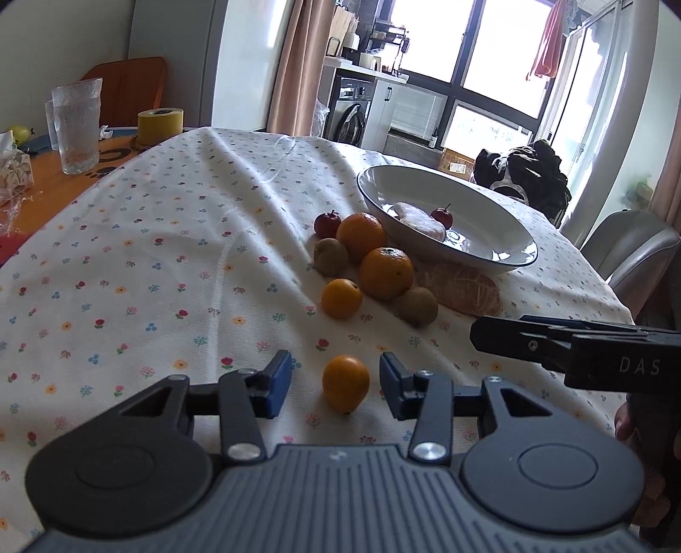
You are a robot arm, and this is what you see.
which is deeper the floral-clothed counter at x=149, y=255 or the small round orange kumquat at x=346, y=384
The floral-clothed counter

how wide the small round orange kumquat at x=346, y=384 is?
0.9 in

How far away does the red crabapple at x=327, y=223 sit from the point where this was shot?
10.5 in

